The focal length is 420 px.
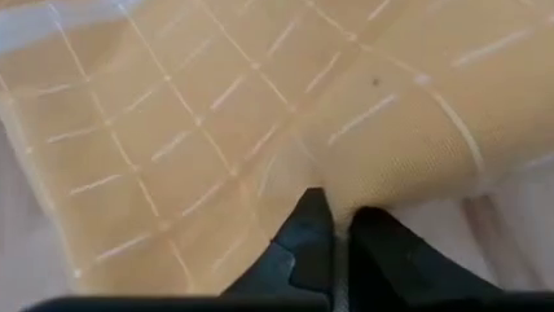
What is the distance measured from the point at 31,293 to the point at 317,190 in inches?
7.05

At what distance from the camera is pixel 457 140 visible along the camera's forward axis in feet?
0.308

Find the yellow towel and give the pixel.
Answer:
(310, 99)

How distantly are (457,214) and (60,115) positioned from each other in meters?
0.189

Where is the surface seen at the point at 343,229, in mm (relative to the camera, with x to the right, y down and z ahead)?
(13, 15, 84)

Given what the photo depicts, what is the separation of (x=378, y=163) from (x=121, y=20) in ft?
0.658

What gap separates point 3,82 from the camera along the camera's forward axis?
200mm

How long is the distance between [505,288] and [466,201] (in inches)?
1.34

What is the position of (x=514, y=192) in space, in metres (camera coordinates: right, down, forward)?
(0.094, 0.014, 0.161)

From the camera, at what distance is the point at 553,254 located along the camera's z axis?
0.150 metres

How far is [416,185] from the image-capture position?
0.308 ft

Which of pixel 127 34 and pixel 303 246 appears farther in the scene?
pixel 127 34

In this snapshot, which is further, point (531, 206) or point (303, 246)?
point (531, 206)

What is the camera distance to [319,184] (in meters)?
0.105

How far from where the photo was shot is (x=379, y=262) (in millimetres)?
67

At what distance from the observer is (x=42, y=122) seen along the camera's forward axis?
0.660 feet

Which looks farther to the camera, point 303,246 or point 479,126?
point 479,126

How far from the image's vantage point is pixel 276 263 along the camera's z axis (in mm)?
65
